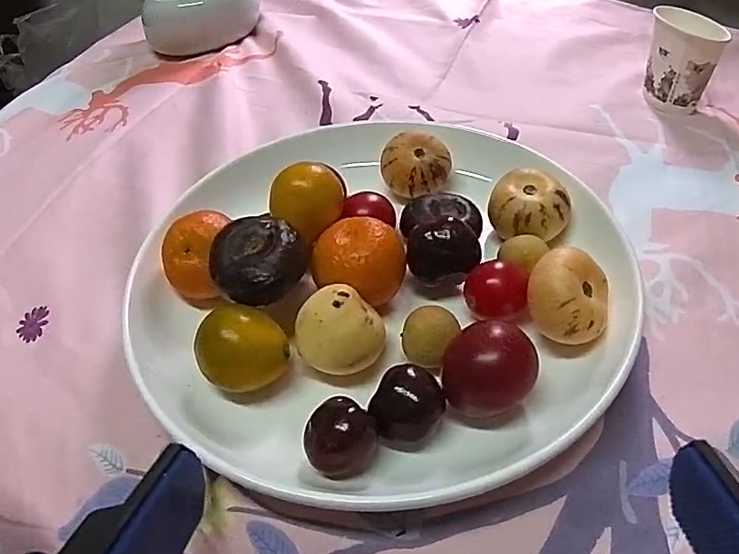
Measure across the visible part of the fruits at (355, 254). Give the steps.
Actual size: about 4.5 cm
Edge pixels: (316, 240), (405, 273)
Apparent size = sqrt((405 - 316)^2 + (273 - 240)^2) = 95 px
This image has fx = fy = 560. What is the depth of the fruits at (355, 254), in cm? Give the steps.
Depth = focal length * actual size / apparent size = 560 * 4.5 / 95 = 26.5 cm
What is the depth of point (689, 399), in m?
0.25
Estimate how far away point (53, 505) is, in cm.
19.7
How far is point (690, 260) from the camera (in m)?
0.32
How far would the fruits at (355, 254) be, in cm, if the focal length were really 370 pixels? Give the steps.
Depth = focal length * actual size / apparent size = 370 * 4.5 / 95 = 17.5 cm
